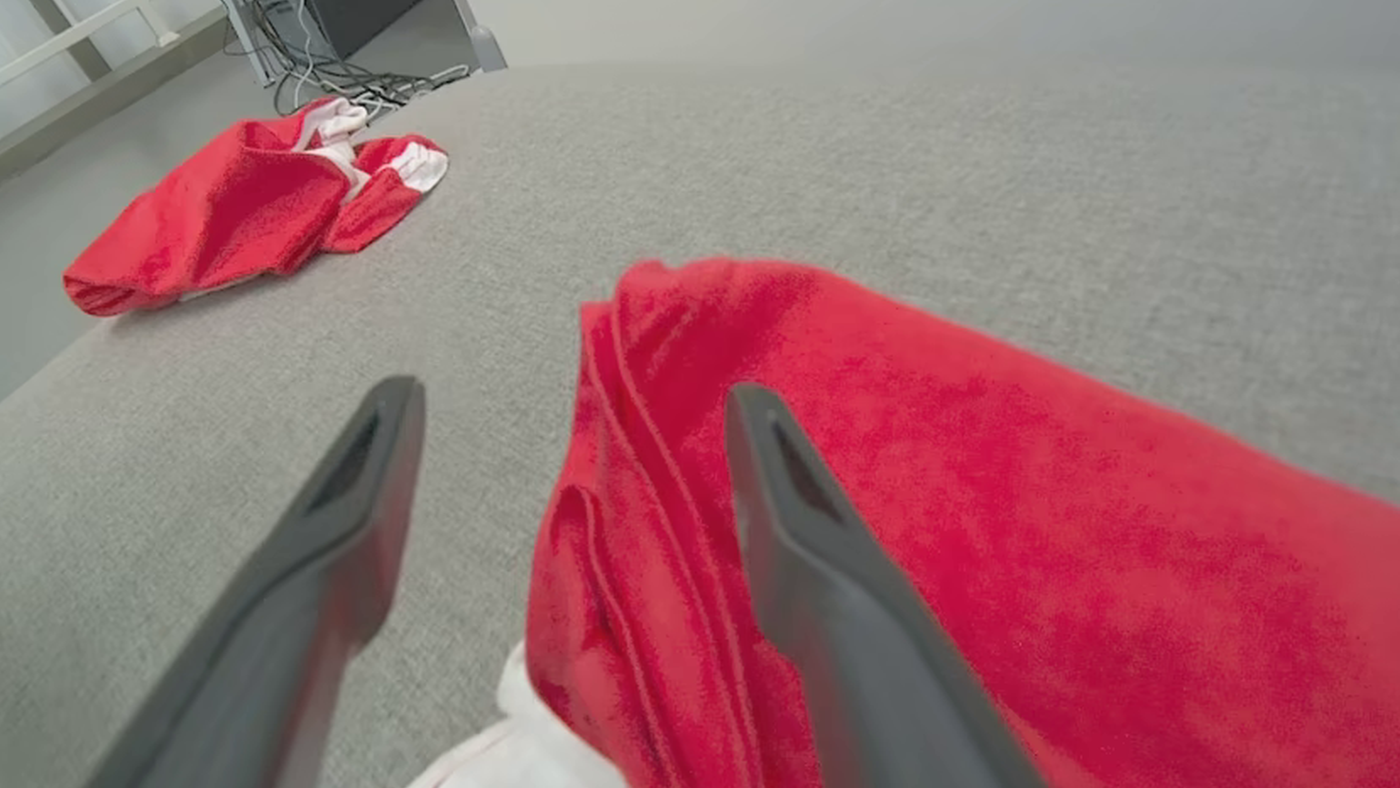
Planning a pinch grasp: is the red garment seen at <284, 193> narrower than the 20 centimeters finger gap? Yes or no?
Yes
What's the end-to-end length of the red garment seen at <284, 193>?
Around 0.182 meters
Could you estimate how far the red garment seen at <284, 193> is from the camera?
Around 0.387 meters
